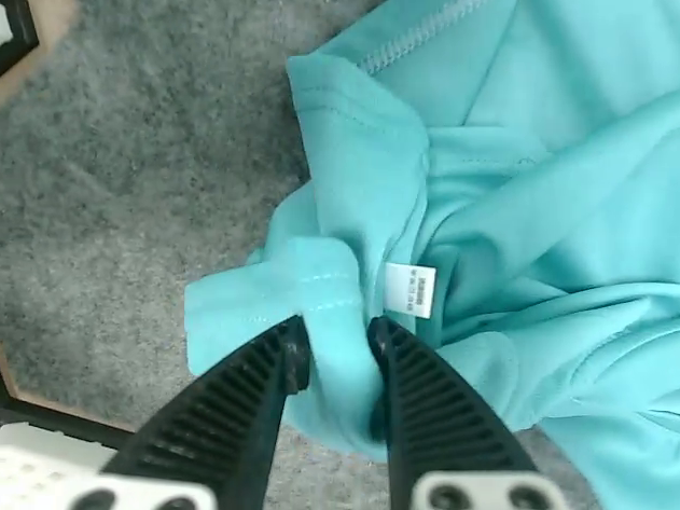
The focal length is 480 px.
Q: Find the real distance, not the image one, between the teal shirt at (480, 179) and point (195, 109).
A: 0.100 meters
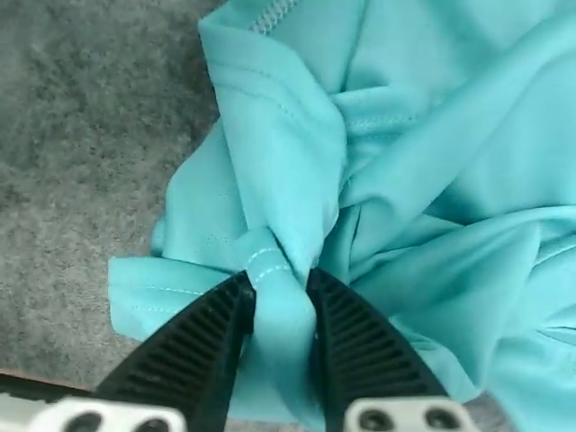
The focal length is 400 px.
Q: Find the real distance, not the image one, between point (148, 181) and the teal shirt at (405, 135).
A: 0.100 meters
